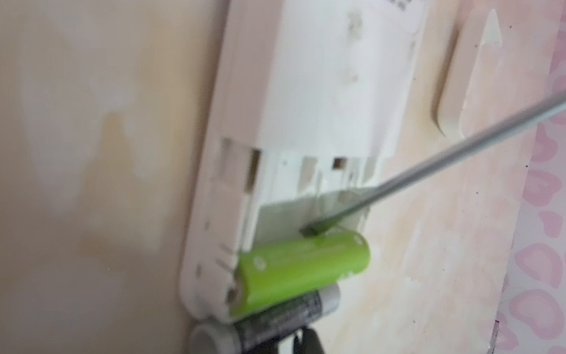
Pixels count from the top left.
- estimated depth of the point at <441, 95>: 167 mm
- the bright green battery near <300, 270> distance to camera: 78 mm
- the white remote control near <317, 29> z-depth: 62 mm
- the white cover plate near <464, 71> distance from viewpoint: 158 mm
